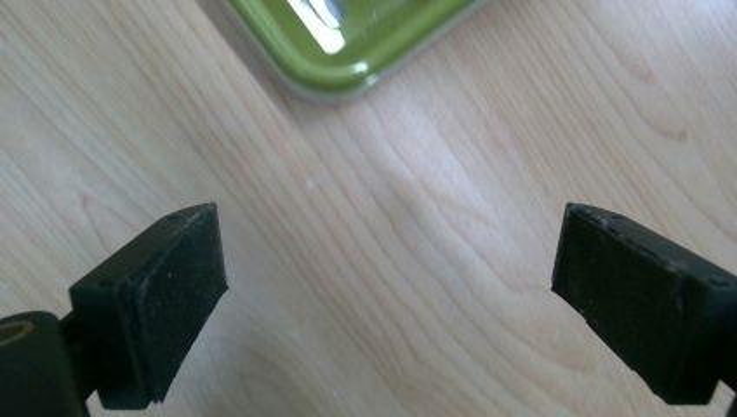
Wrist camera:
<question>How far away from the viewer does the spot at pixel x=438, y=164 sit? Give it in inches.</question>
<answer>6.4</answer>
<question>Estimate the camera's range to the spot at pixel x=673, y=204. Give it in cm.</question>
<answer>17.0</answer>
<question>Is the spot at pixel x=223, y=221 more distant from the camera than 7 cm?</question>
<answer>Yes.</answer>
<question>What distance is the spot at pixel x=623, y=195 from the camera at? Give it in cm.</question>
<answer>16.9</answer>
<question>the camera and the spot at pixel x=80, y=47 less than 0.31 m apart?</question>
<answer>Yes.</answer>
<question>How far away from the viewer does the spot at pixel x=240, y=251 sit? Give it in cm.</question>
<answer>15.8</answer>
